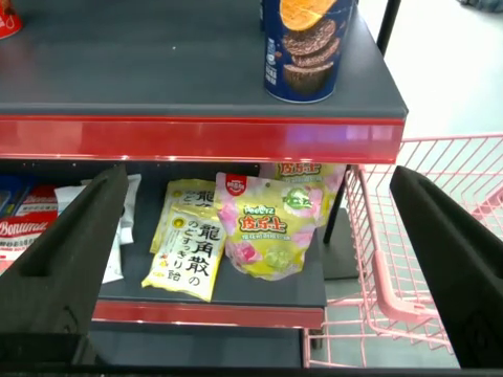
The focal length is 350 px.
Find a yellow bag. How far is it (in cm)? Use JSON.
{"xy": [184, 266], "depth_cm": 63.2}
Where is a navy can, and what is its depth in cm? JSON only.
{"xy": [303, 22], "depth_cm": 24.9}
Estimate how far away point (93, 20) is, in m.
0.46
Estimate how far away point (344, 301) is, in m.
1.01
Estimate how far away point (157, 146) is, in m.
0.31
